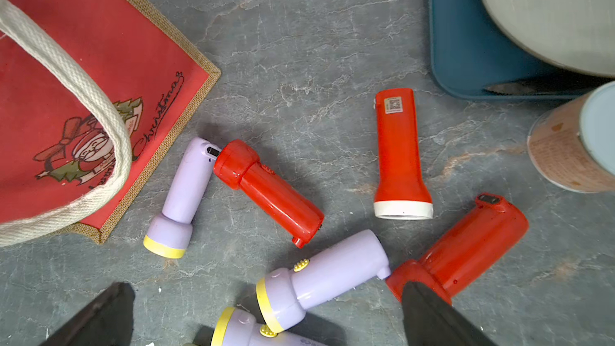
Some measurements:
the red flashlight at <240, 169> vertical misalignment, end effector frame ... 6.5 cm down
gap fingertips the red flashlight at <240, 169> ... 19.2 cm
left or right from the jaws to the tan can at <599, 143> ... Right
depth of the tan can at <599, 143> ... 20.0 cm
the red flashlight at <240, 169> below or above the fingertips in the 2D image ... Above
